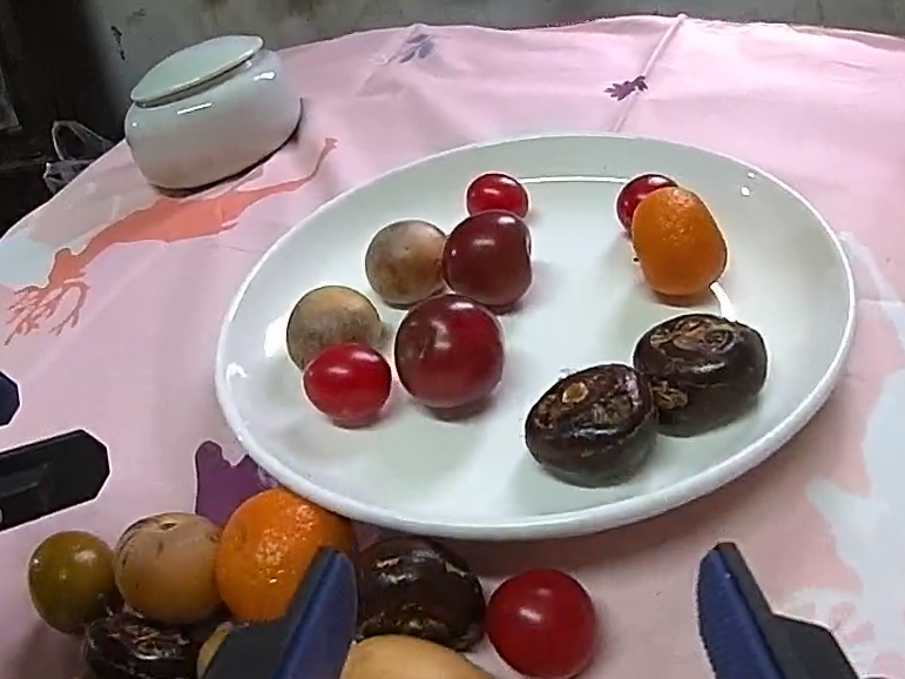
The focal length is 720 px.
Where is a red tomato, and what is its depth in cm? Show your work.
Pixel: (542, 619)
Edge pixels: (486, 626), (595, 626)
Size in pixels = 595 − 486 = 109 px
True size ≈ 3.0 cm
Depth = focal length × true size / size in pixels = 720 × 3.0 / 109 = 19.8 cm
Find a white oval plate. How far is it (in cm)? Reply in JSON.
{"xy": [432, 477], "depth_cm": 24.7}
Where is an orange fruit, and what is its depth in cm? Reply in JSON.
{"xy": [276, 535], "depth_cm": 19.9}
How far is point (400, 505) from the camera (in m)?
0.235
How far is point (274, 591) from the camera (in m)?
0.194
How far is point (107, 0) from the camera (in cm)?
118.5
